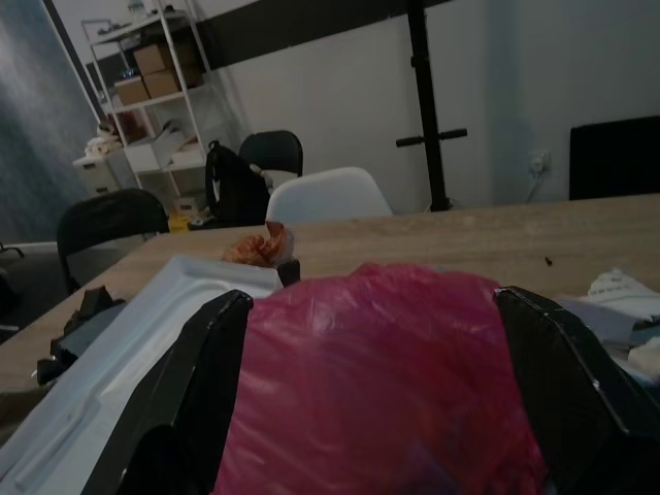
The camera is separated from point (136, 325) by 13 inches.
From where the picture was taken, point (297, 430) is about 6 inches away.
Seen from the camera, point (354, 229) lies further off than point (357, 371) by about 22 inches.
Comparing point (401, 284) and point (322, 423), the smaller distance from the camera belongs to point (322, 423).
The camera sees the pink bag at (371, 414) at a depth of 6 inches.
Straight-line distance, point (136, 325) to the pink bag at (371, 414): 10 inches.
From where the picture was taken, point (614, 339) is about 11 inches away.
